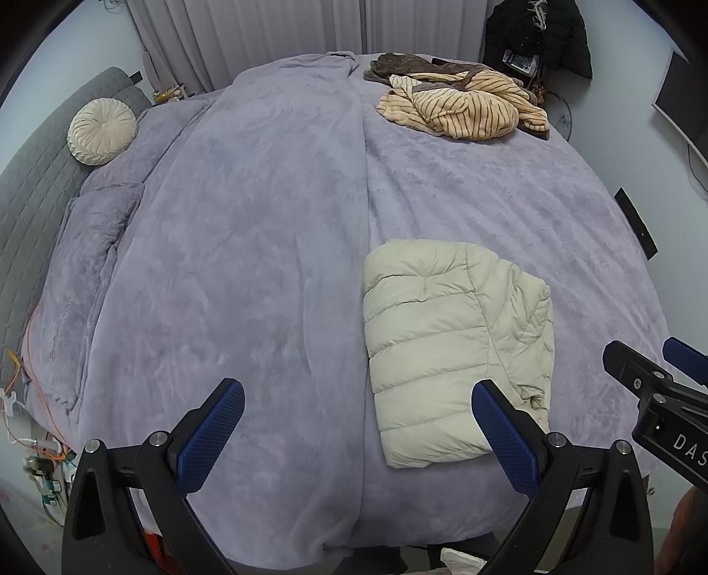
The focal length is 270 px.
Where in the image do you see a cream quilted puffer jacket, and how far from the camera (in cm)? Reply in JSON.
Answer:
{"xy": [447, 349], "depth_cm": 27.9}

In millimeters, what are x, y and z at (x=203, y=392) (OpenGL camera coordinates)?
(-232, -138, -352)

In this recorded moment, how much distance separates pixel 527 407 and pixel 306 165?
0.59 meters

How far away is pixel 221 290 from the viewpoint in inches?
16.74

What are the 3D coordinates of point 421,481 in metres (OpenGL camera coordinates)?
(0.085, -0.235, -0.294)

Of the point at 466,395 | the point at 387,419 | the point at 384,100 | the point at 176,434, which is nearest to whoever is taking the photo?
the point at 176,434

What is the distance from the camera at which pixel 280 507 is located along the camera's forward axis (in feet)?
0.92

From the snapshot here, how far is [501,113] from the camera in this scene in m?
0.51

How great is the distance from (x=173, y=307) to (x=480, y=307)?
1.611ft

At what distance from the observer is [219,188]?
21.01 inches

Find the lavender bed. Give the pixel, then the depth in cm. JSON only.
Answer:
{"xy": [248, 274], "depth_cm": 43.5}

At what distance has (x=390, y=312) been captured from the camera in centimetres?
31.3

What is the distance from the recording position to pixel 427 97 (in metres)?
0.56

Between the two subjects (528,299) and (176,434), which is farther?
(528,299)

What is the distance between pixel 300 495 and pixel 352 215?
451 millimetres

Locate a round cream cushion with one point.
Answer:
(101, 132)

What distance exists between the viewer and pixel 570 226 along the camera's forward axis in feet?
1.48

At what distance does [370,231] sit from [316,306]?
15.7cm

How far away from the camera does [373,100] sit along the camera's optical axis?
2.247 feet
